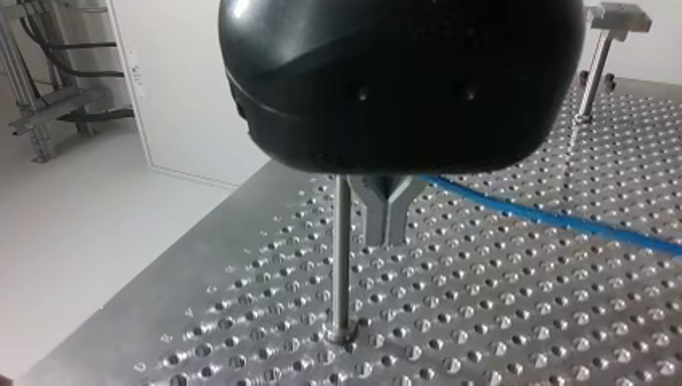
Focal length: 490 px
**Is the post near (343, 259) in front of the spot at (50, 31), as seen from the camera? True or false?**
true

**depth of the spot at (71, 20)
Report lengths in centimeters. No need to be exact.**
175 centimeters

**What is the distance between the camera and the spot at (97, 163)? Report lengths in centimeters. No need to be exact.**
181 centimeters

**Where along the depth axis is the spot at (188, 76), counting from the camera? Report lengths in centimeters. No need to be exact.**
145 centimeters

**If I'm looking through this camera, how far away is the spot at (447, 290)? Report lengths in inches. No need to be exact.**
12 inches

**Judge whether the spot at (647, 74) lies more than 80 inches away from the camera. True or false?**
false

